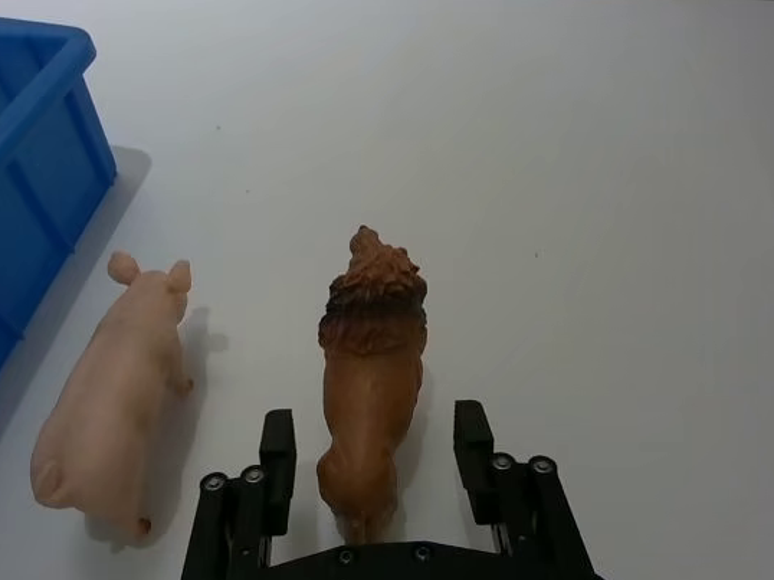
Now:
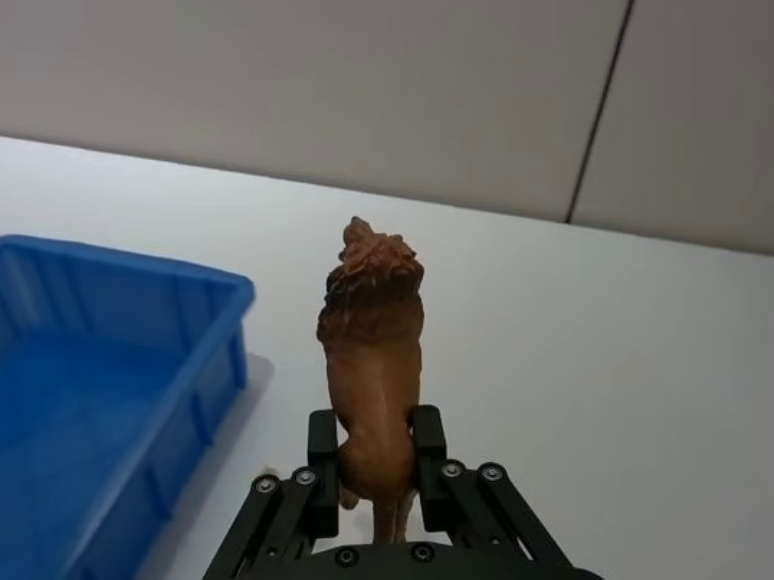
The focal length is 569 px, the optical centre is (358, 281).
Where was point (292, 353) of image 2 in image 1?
[174, 142]
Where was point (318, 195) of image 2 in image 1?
out of view
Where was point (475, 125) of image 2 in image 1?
out of view
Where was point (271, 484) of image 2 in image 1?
on the gripper
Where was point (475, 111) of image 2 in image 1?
out of view
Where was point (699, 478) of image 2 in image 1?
[657, 230]
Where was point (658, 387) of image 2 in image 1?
[610, 143]
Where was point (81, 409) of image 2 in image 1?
out of view
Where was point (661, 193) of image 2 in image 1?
out of view
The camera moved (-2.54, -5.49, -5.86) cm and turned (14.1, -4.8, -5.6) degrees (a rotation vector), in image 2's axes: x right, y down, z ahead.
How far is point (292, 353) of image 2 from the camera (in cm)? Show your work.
Match in image 1: (174, 142)
Lens distortion: small
With the camera's turn undone = (174, 142) rotated by (-14.1, 4.8, 5.6) degrees = (237, 272)
Parallax in y = 272 - 353 = -81 px
Pixels from centre = 272 - 281 = -9 px
Depth = (focal length × move down - pixels from centre × move ahead) / parallax = (569 × (-5.49) - (-9) × (-5.86)) / (-81) = (-3123.81 - 52.74) / (-81) = -3176.55 / (-81) = 39.2 cm
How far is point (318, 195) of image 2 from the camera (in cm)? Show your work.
Match in image 1: out of view, so can't triangulate
Depth ≈ 55.5 cm
